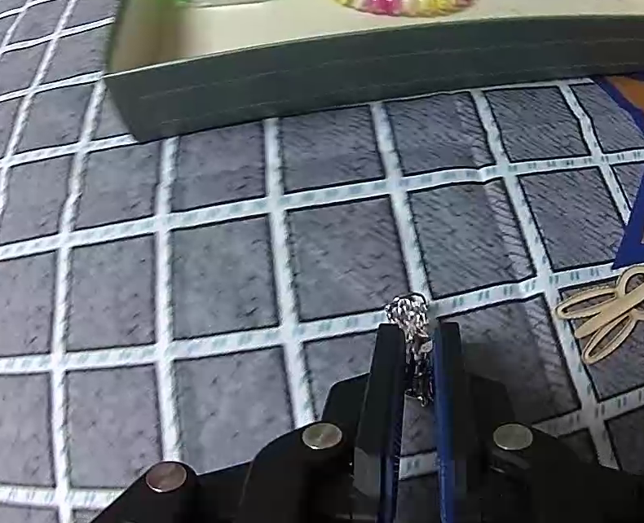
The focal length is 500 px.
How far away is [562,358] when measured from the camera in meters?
0.130

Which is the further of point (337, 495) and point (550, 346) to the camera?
point (550, 346)

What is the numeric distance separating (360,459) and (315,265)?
7.9 cm

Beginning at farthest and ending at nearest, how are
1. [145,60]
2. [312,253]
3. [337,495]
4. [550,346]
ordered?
[145,60], [312,253], [550,346], [337,495]

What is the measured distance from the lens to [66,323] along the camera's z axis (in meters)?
0.150

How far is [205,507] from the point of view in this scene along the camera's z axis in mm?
76

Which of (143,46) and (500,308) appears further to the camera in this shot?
(143,46)

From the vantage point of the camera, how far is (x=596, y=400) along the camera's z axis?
0.123m

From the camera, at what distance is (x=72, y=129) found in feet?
0.610

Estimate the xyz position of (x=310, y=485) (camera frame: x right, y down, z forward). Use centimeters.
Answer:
(-0.3, 3.5, 7.4)

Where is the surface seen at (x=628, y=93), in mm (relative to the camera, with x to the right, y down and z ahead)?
(126, -69, 173)

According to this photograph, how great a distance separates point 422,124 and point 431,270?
56 mm

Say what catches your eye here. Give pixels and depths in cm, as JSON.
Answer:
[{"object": "gold rabbit hair clip", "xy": [627, 305], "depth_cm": 13.4}, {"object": "grey tray", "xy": [415, 72], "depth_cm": 16.6}]

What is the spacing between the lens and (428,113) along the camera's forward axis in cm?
17.2

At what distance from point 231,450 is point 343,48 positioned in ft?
0.412

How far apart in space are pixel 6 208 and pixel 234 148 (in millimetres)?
98

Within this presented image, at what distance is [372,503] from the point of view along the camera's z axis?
2.86 inches

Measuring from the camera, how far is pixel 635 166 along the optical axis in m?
0.157
